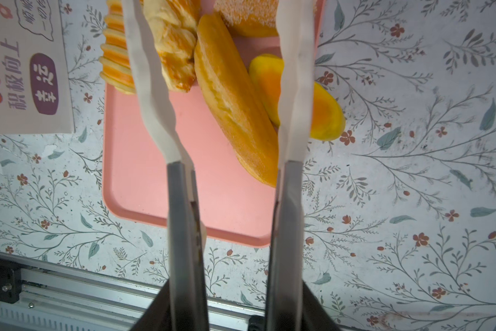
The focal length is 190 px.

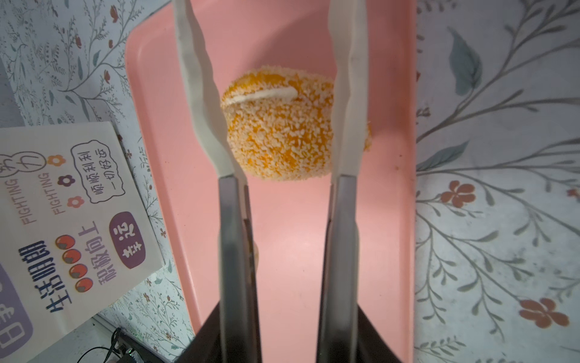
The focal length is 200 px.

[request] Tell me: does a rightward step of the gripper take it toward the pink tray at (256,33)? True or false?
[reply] False.
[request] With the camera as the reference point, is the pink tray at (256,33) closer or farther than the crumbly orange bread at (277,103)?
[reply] Farther.
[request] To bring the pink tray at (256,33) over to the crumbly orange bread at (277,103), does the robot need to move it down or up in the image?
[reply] Down.
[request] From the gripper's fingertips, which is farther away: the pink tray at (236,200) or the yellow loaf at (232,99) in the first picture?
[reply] The pink tray.
